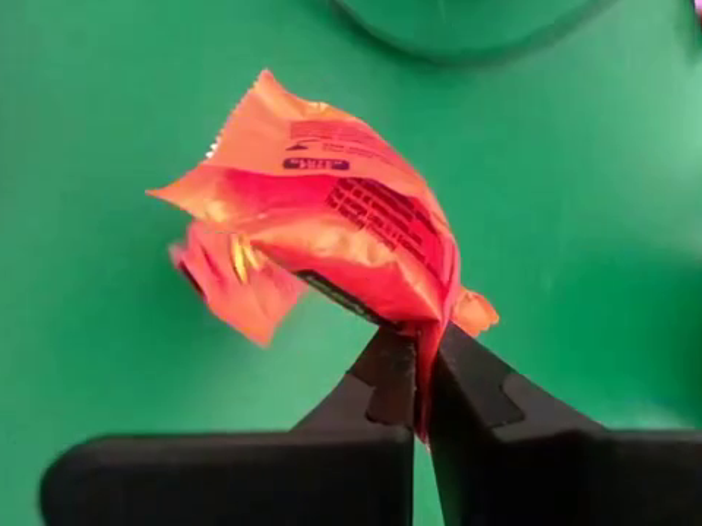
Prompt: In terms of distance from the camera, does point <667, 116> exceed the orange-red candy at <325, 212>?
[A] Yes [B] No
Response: [A]

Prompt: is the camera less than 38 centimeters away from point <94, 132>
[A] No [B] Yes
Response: [B]

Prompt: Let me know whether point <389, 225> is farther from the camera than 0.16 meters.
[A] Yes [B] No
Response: [B]

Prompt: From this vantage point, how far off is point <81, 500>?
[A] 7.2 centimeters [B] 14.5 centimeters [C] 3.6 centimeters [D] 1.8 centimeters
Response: [C]

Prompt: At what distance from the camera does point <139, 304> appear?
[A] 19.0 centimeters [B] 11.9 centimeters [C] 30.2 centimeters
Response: [A]

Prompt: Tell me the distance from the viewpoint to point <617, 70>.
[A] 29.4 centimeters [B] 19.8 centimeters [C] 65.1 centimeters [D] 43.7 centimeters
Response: [A]

